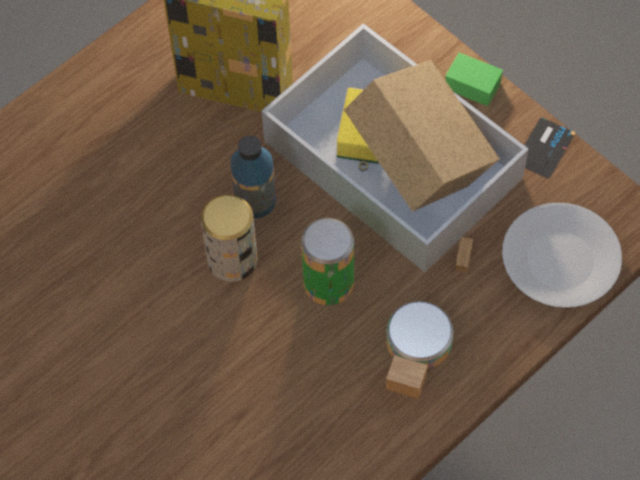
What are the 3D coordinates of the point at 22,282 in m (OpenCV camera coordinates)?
(-0.394, 0.056, 2.123)

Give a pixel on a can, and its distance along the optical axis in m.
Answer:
[229,238], 2.014 m

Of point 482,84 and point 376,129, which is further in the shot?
point 482,84

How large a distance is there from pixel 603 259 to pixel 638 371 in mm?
697

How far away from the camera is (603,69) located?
120.75 inches

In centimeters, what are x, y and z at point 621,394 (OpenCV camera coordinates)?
(51.5, 26.4, 273.8)

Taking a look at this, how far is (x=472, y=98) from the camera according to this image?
7.380 feet

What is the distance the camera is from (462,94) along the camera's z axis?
225.3 centimetres

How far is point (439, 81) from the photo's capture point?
214.5cm

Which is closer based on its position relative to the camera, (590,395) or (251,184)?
(251,184)

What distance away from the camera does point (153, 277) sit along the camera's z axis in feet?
6.967

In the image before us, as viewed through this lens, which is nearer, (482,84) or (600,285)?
(600,285)

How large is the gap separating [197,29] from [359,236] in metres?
0.349

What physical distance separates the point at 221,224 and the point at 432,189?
275 mm

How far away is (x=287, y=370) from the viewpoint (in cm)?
205.5

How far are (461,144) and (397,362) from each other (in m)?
0.304

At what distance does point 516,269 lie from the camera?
6.904 ft

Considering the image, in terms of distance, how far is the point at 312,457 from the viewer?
1.996 m
